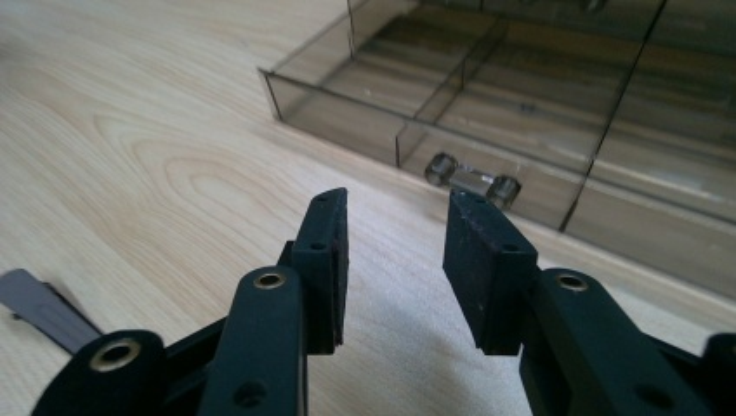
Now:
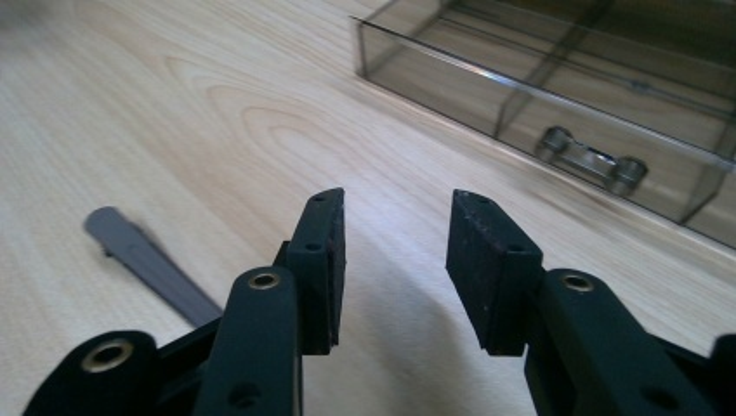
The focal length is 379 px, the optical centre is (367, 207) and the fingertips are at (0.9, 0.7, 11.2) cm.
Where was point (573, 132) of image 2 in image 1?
[458, 157]
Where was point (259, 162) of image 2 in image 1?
[178, 210]
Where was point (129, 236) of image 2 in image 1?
[40, 296]
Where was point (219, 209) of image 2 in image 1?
[136, 260]
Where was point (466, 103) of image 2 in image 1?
[369, 137]
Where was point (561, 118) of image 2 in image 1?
[447, 146]
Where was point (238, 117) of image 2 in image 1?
[160, 168]
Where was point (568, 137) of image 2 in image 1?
[453, 163]
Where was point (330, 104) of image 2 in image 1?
[248, 149]
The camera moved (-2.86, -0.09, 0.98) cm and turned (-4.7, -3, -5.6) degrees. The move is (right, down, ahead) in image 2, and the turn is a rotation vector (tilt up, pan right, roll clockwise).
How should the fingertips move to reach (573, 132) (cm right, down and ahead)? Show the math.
Same point in image 1: (458, 157)
Lens distortion: small
Without the rotation = (458, 157) rotated by (4.7, 3, 5.6) degrees = (487, 134)
Parallax in x = 487 - 573 = -86 px
Pixels from centre = 487 - 367 = 120 px
Depth = (focal length * move right - pixels from centre * move ahead) / parallax = (379 * (-2.86) - 120 * 0.98) / (-86) = (-1083.94 - 117.6) / (-86) = -1201.54 / (-86) = 14.0 cm
Right of the camera = (x - centre x) * depth / focal length = (573 - 367) * 14.0 / 379 = 7.6 cm
Down from the camera = (y - centre y) * depth / focal length = (132 - 207) * 14.0 / 379 = -2.8 cm
Offset = (right, down, depth) - fingertips = (7.6, -2.8, 14.0) - (0.9, 0.7, 11.2) = (6.7, -3.5, 2.8) cm
Between the fingers? no
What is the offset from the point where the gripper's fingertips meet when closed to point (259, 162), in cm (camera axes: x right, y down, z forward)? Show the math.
Same point in image 1: (178, 210)
Lens distortion: small
Without the rotation = (178, 210) rotated by (4.7, 3, 5.6) degrees = (203, 162)
Parallax in x = 203 - 259 = -56 px
Pixels from centre = 203 - 367 = -164 px
Depth = (focal length * move right - pixels from centre * move ahead) / parallax = (379 * (-2.86) - (-164) * 0.98) / (-56) = (-1083.94 - (-160.72)) / (-56) = -923.22 / (-56) = 16.5 cm
Right of the camera = (x - centre x) * depth / focal length = (259 - 367) * 16.5 / 379 = -4.7 cm
Down from the camera = (y - centre y) * depth / focal length = (162 - 207) * 16.5 / 379 = -2.0 cm
Offset = (right, down, depth) - fingertips = (-4.7, -2.0, 16.5) - (0.9, 0.7, 11.2) = (-5.6, -2.7, 5.3) cm
Between the fingers? no
